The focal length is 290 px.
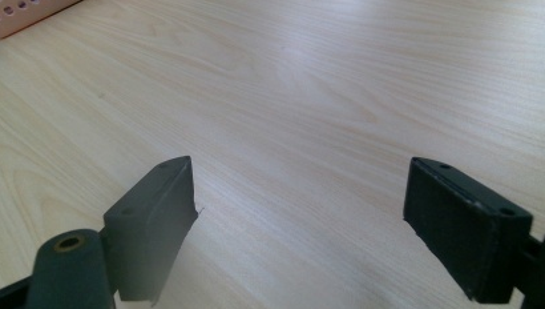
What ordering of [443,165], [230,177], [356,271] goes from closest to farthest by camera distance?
1. [443,165]
2. [356,271]
3. [230,177]

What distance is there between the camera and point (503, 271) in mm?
66

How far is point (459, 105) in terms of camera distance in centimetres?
19.2

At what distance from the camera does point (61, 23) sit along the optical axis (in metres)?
0.341

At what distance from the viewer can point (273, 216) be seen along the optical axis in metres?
0.159

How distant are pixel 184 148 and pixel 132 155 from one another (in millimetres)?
37

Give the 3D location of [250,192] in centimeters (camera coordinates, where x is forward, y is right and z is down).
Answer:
(17.0, -1.3, 2.2)

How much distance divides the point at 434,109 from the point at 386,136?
41 millimetres

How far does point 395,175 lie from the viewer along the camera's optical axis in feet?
0.546

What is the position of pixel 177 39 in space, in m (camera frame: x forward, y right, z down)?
(0.286, -0.094, -0.114)

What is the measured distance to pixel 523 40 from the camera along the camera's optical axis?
225mm

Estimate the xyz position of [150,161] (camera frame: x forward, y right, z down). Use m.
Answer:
(0.193, -0.082, 0.005)

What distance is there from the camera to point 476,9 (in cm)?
25.9

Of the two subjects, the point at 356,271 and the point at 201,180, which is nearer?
the point at 356,271

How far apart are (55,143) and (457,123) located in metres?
0.284

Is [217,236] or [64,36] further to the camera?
[64,36]

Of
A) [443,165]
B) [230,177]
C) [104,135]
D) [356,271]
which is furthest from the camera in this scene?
[104,135]

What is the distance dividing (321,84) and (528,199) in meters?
0.142

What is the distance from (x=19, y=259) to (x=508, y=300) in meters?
0.220

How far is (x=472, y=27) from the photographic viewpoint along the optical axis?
0.800ft

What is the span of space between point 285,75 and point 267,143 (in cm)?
7.1

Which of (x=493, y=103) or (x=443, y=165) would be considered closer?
(x=443, y=165)

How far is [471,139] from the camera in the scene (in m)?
0.175
